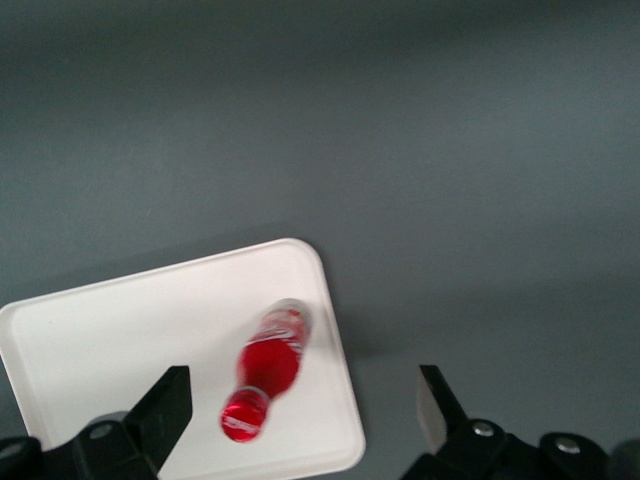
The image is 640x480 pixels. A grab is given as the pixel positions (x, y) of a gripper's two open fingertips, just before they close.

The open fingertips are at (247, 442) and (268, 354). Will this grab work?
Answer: Yes

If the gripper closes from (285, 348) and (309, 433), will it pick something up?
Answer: No

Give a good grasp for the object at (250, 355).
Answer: [[210, 404], [295, 411]]

